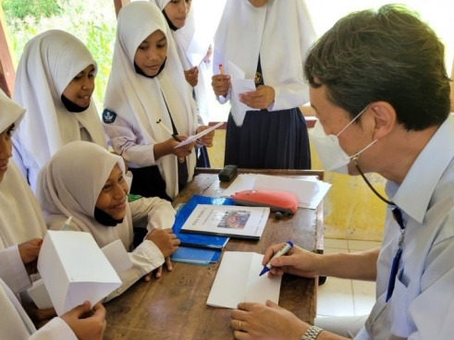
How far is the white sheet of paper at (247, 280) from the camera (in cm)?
107.3
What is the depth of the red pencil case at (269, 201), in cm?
148.9
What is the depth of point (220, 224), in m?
1.395
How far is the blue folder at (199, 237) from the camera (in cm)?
132.7
